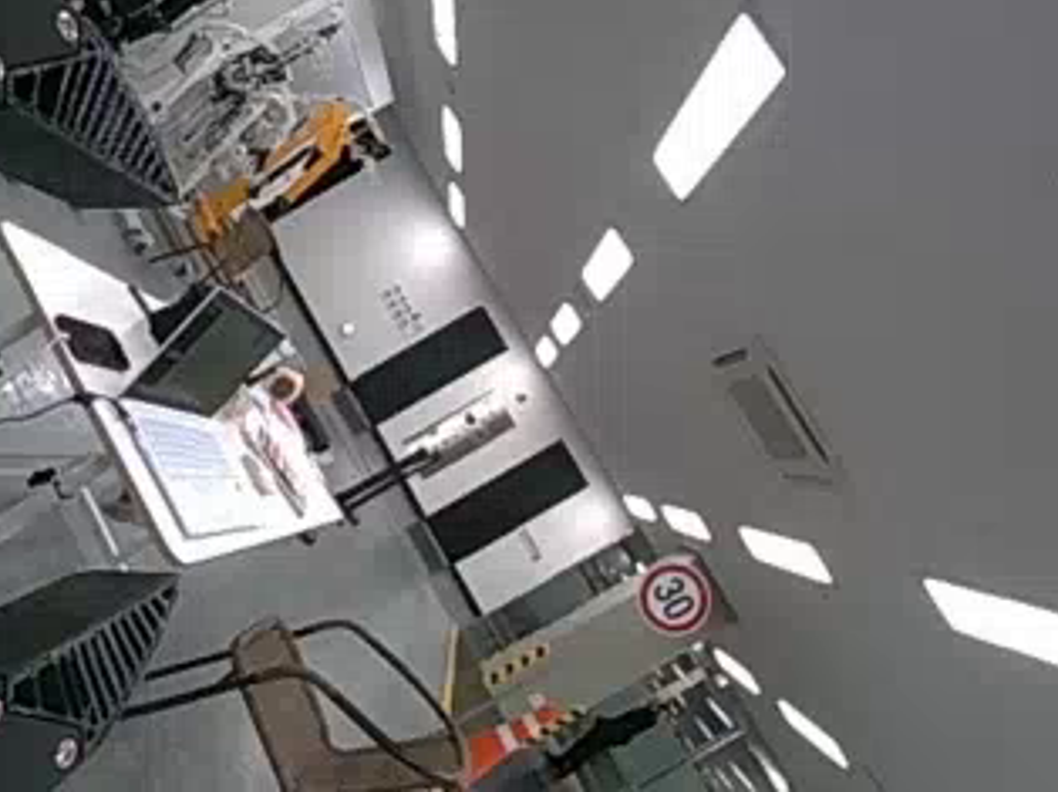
Operator: Is the round sign at (675, 598) more than 0.76 m in width? Reply YES or NO.
Robot: NO.
